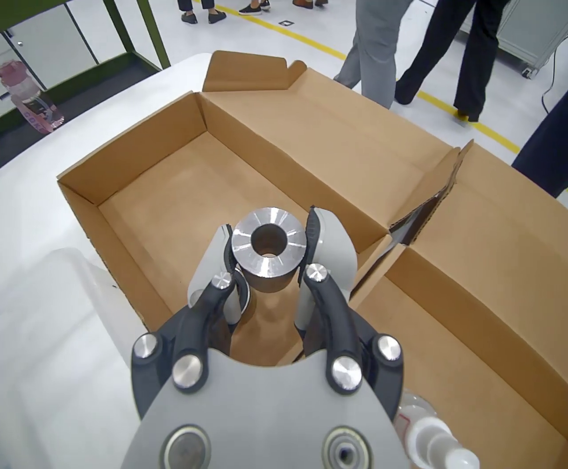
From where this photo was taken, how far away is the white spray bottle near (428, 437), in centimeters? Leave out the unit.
9.1
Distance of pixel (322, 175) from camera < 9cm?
no
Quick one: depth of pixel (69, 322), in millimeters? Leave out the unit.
220
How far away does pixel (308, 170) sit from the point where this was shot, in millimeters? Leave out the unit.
226
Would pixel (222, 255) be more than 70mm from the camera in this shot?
yes
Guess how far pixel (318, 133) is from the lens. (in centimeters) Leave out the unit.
29.4
